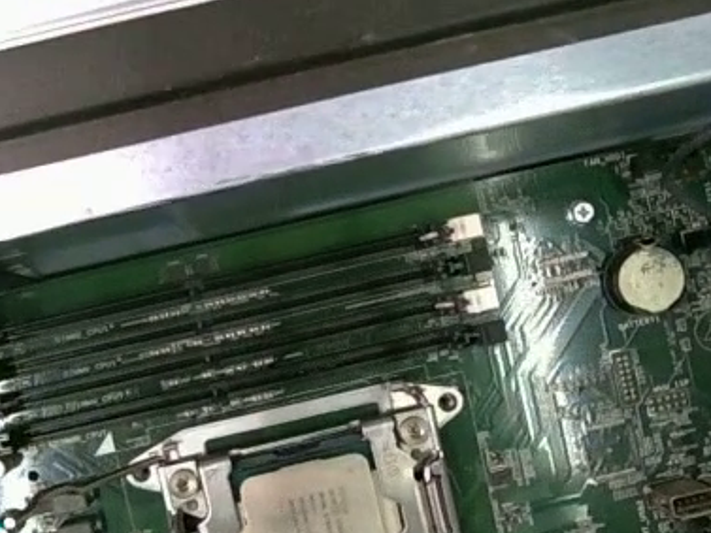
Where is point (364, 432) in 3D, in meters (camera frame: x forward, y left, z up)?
(0.219, -0.003, -0.049)

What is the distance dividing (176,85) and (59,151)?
0.044ft

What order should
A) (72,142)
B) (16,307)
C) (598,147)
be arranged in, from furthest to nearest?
(598,147), (16,307), (72,142)

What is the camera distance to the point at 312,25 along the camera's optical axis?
0.075m

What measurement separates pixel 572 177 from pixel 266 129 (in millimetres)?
180

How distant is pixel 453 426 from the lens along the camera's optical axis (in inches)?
9.07

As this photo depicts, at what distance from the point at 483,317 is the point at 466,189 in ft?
0.128

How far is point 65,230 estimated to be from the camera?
0.075 m

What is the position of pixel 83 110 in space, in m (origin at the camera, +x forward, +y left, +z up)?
(0.072, 0.027, 0.016)

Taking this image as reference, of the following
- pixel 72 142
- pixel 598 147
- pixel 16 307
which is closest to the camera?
pixel 72 142

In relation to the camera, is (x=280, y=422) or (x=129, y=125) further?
(x=280, y=422)

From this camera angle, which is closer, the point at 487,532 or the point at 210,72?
the point at 210,72

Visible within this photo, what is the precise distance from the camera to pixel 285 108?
0.076 m

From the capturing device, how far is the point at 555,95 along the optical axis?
80 millimetres

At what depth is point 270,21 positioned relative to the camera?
7.5 centimetres

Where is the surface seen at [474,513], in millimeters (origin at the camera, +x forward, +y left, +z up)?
(230, -36, -76)

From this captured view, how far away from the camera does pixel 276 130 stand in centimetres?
7.6

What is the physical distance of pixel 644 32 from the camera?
81mm

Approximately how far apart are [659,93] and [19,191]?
66 mm

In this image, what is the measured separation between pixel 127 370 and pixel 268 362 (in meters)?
0.042

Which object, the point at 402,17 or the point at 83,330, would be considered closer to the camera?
the point at 402,17

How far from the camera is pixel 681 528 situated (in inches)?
9.38

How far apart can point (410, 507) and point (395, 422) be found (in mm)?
25
